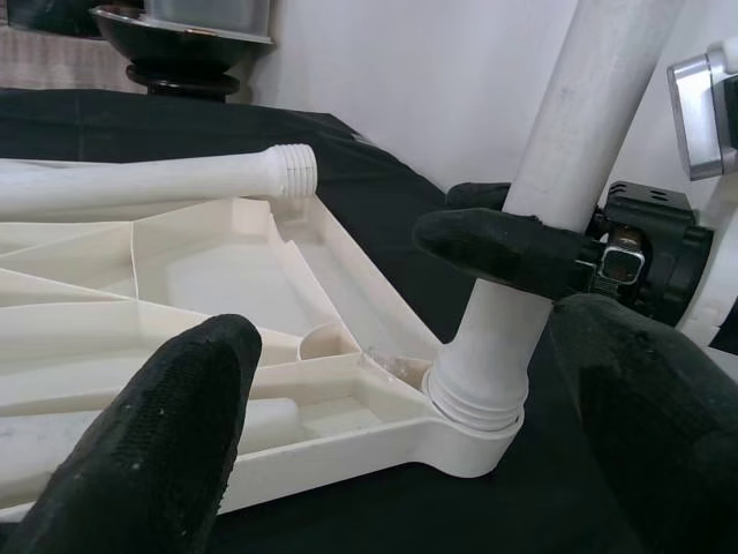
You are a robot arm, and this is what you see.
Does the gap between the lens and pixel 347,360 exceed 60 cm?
no
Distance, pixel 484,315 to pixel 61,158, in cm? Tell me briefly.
Close to 48.8 cm.
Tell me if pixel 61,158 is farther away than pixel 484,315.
yes
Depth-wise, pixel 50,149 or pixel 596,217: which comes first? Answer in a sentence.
It looks like pixel 596,217 is nearer.
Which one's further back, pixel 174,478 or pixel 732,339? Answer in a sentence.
It would be pixel 732,339.
